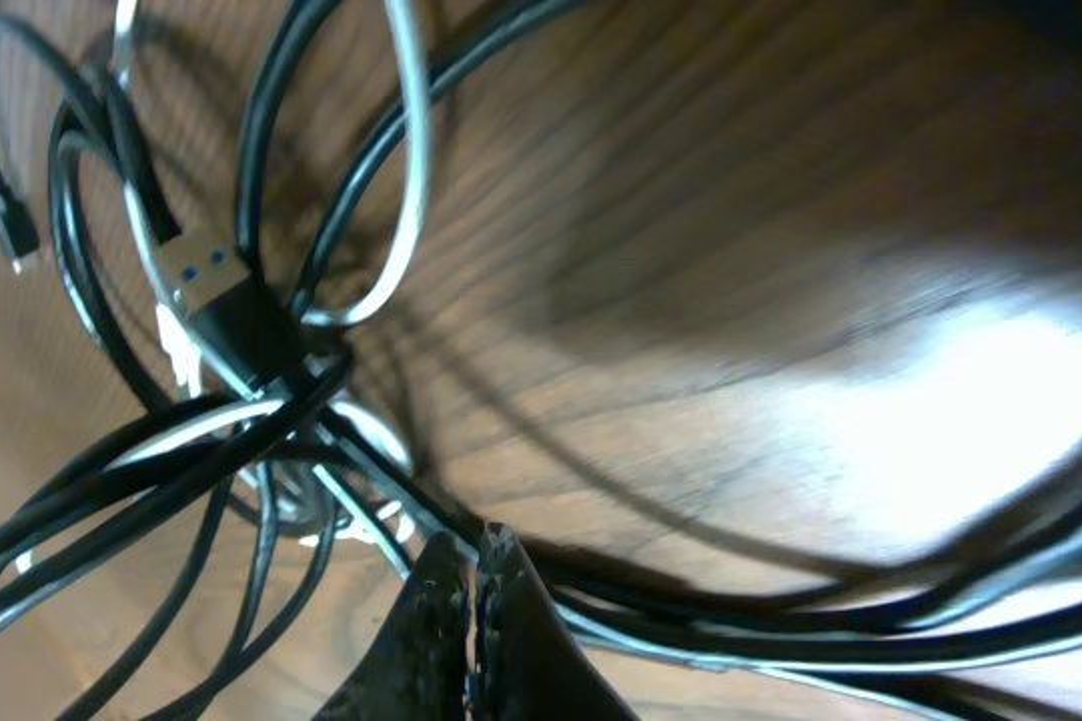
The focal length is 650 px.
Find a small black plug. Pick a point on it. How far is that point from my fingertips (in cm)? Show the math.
Where the fingertips would meet: at (451, 596), depth ≈ 9.5 cm
Small black plug: at (11, 219), depth ≈ 20.0 cm
Ahead = object depth − fingertip depth = 20.0 − 9.5 = 10.5 cm
Right of the fingertips ≈ -13.7 cm
Down from the fingertips ≈ -7.8 cm
Distance = √(ahead² + right² + down²) = √(10.5² + (-13.7)² + (-7.8)²) = 18.9 cm
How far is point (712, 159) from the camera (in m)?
0.082
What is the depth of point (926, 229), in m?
0.072
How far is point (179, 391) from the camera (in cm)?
20.2
